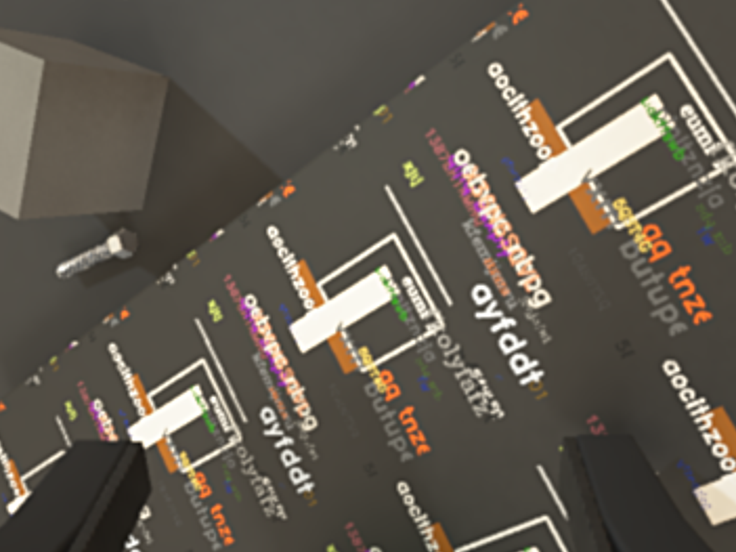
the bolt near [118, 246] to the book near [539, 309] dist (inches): 4.3
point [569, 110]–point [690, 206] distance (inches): 1.0
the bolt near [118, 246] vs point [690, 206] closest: point [690, 206]
